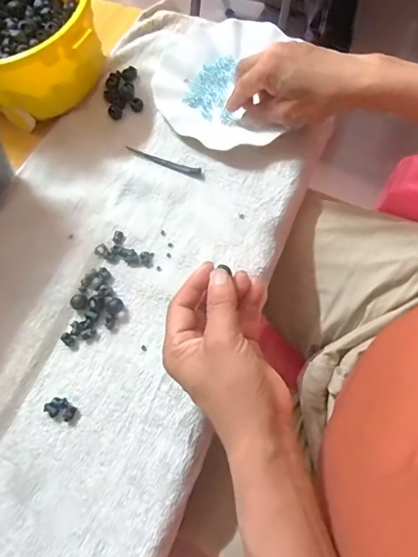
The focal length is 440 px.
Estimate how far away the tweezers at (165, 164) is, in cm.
47.3
